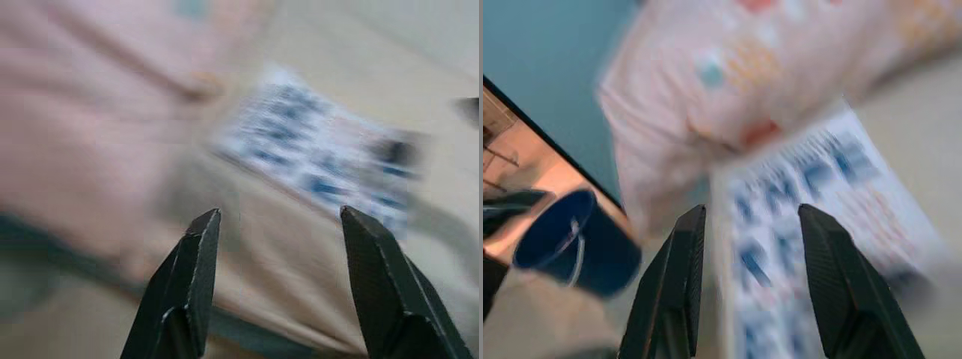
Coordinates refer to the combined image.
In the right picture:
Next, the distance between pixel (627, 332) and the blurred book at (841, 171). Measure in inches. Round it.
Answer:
Roughly 8 in
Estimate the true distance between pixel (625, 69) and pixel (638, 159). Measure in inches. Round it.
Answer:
Roughly 4 in
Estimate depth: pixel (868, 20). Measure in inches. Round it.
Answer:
Roughly 11 in
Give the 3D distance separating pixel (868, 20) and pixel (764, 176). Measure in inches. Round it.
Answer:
Roughly 7 in
